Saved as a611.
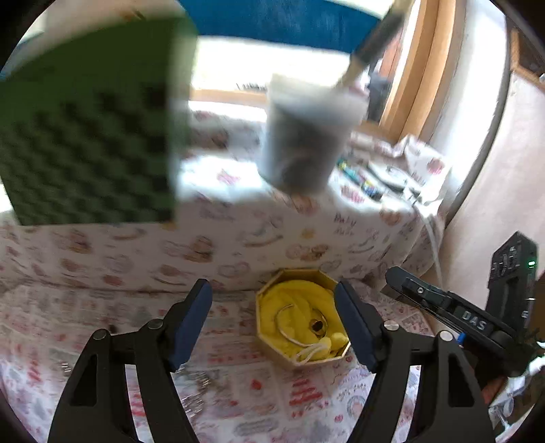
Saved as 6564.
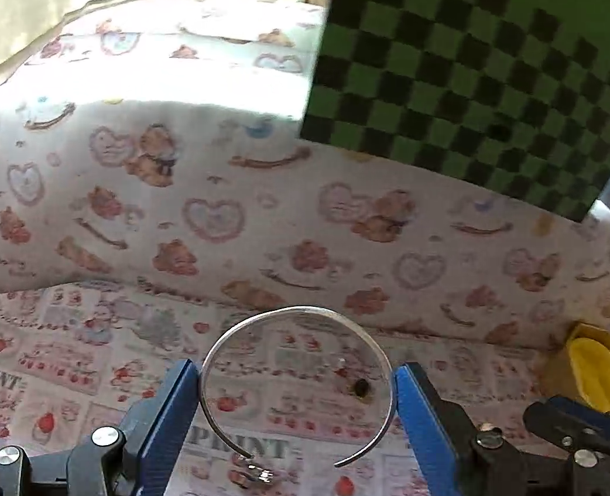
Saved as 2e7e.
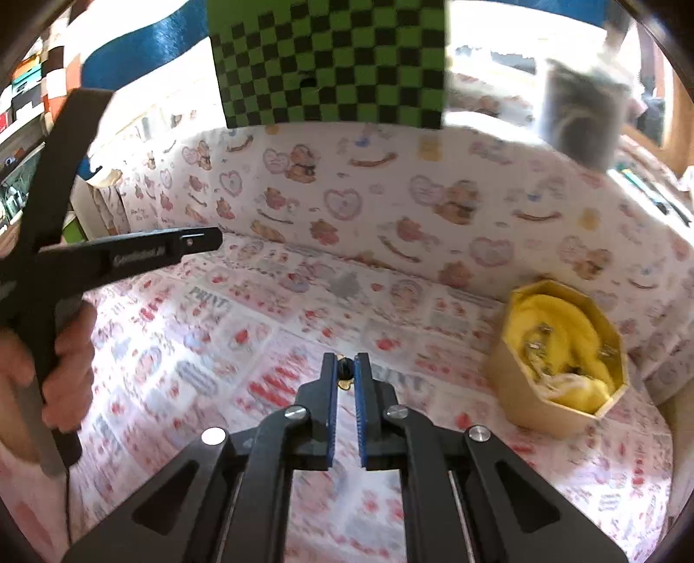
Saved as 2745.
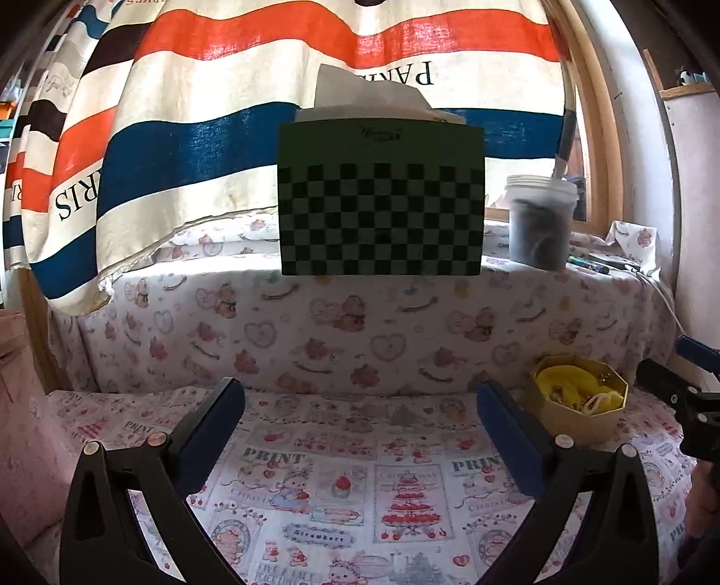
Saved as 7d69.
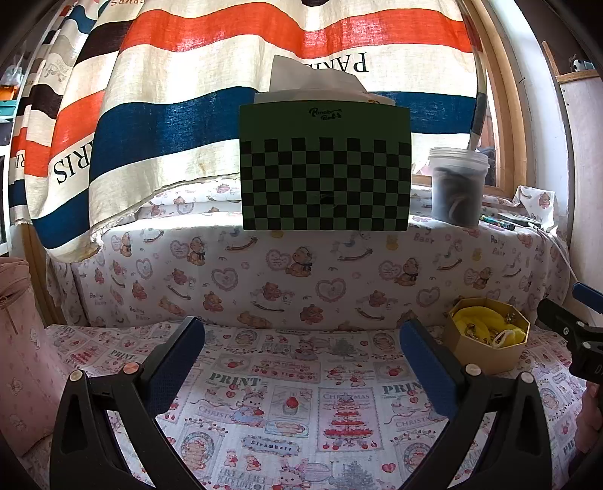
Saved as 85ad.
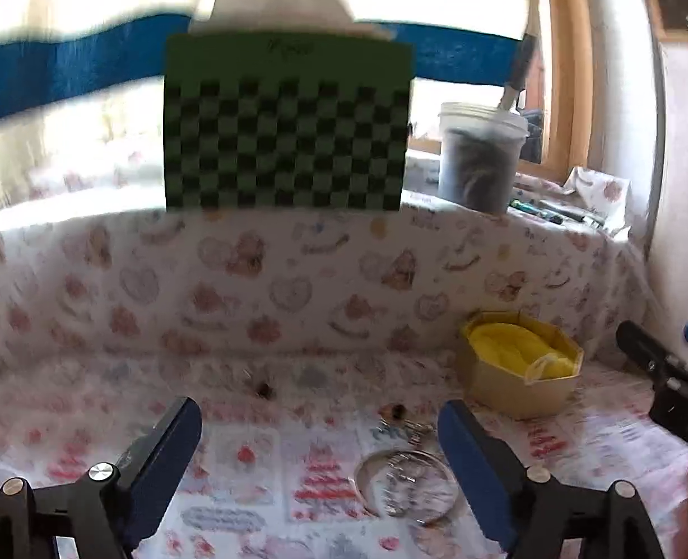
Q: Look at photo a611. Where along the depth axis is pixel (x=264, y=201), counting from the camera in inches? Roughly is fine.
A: The distance from the camera to pixel (x=264, y=201) comes out to 7 inches.
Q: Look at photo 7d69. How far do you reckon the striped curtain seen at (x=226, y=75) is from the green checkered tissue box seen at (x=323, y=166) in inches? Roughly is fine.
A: As the crow flies, the striped curtain seen at (x=226, y=75) to the green checkered tissue box seen at (x=323, y=166) is 6 inches.
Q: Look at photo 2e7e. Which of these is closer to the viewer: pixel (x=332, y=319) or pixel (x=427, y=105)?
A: Looking at pixel (x=332, y=319) and pixel (x=427, y=105), what sits nearer the lens is pixel (x=427, y=105).
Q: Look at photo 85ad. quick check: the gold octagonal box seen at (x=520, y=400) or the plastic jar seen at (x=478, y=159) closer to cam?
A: Between the plastic jar seen at (x=478, y=159) and the gold octagonal box seen at (x=520, y=400), the nearer to the camera turns out to be the gold octagonal box.
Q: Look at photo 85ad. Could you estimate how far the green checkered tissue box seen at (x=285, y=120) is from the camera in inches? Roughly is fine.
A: By my estimate, the green checkered tissue box seen at (x=285, y=120) is 8 inches from the camera.
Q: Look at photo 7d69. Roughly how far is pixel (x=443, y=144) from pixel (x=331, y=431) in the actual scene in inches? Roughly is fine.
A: As the crow flies, pixel (x=443, y=144) to pixel (x=331, y=431) is 15 inches.
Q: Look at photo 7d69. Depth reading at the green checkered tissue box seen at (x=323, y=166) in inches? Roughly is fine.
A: The camera sees the green checkered tissue box seen at (x=323, y=166) at a depth of 8 inches.
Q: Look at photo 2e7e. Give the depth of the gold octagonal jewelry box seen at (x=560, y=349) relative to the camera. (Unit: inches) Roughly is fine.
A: The gold octagonal jewelry box seen at (x=560, y=349) is at a depth of 6 inches.
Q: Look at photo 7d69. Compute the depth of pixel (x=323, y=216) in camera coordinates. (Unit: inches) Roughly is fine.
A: The image puts pixel (x=323, y=216) at a depth of 9 inches.
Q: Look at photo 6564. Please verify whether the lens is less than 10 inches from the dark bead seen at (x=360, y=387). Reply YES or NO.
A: YES
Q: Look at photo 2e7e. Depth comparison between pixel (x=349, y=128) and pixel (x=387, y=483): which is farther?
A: Given pixel (x=349, y=128) and pixel (x=387, y=483), the farther one from the lens is pixel (x=349, y=128).
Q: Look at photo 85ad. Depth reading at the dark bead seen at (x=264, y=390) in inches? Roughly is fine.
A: The dark bead seen at (x=264, y=390) sits 10 inches from the camera.
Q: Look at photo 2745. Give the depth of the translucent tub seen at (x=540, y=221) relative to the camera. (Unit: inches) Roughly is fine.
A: The distance from the camera to the translucent tub seen at (x=540, y=221) is 10 inches.
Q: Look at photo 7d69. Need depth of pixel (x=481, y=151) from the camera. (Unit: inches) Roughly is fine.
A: By my estimate, pixel (x=481, y=151) is 15 inches from the camera.
